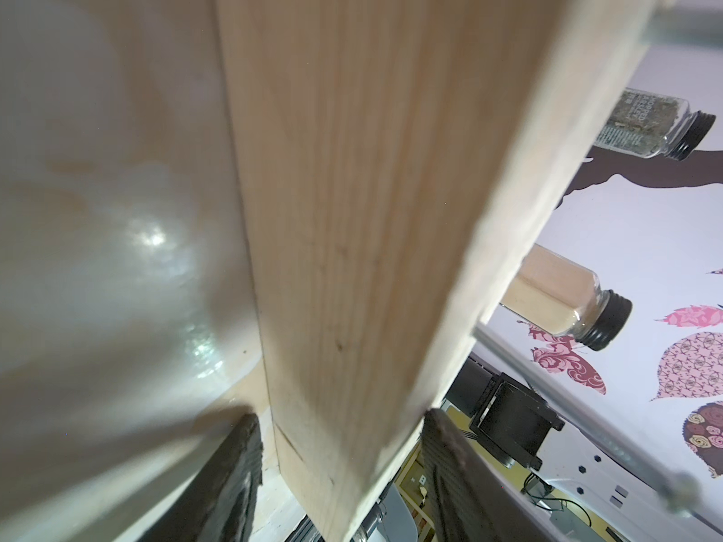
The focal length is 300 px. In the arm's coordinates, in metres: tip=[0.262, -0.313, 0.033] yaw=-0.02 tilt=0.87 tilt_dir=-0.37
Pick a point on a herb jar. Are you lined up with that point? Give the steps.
Herb jar: pixel (652, 127)
Spot straight below the gripper: (338, 430)
Error right in the picture ≈ 0.417 m
Error up in the picture ≈ -0.013 m (measured in the arm's xy plane; from this camera angle, the point appears above the landing spot)
Picture right, in the arm's axes = (cos(yaw), sin(yaw)) = (cos(-0.02), sin(-0.02)) = (1.000, -0.020)
Picture up, in the arm's axes = (-sin(yaw), cos(yaw)) = (0.020, 1.000)
Move = error right · picture right + error up · picture up = 0.417 · (1.000, -0.020) + (-0.013) · (0.020, 1.000) = (0.417, -0.021) m
Target = tip + move = (0.262, -0.313) + (0.417, -0.021) = (0.679, -0.334) m
Length of the move = √(0.417² + (-0.021)²) = 0.418 m
Lined up (within 0.02 m)? 0.418 ≥ 0.02, so no
